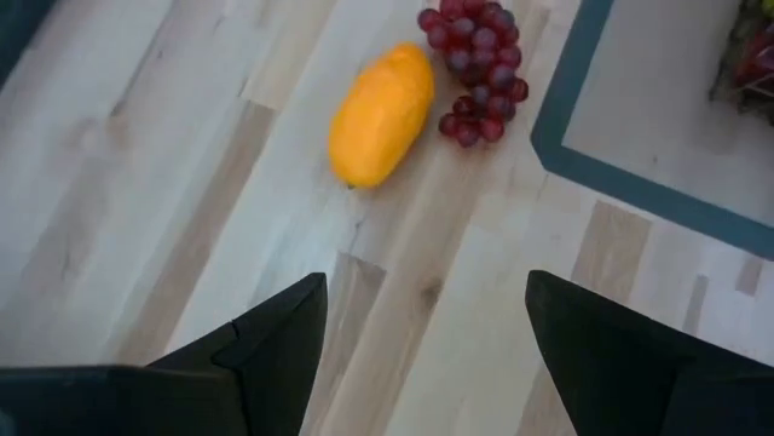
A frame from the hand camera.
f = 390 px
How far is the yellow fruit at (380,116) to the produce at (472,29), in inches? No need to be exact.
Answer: ~4 inches
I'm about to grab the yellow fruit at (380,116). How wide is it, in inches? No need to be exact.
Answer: 2 inches or so.
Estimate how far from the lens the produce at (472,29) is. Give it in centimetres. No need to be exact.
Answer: Roughly 29 centimetres from the viewpoint.
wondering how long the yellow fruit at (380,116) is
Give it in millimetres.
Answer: 110 millimetres or so.
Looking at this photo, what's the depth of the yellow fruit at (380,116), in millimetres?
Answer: 274 millimetres from the camera.
